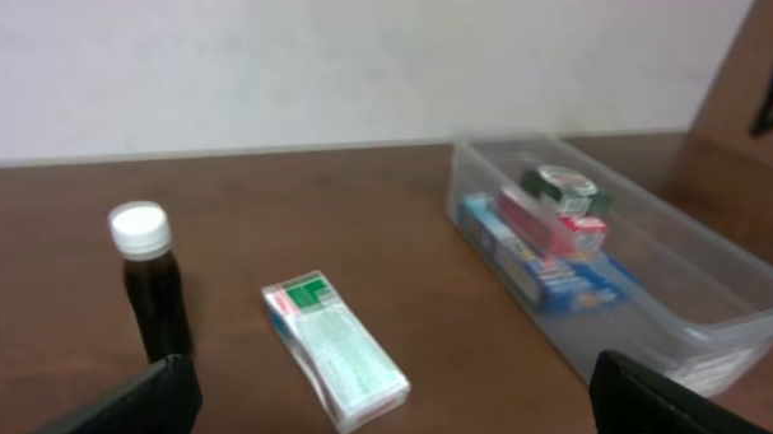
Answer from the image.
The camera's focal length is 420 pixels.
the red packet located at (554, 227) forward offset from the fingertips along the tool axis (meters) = 0.211
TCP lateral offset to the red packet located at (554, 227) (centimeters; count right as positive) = +12.9
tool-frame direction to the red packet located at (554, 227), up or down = down
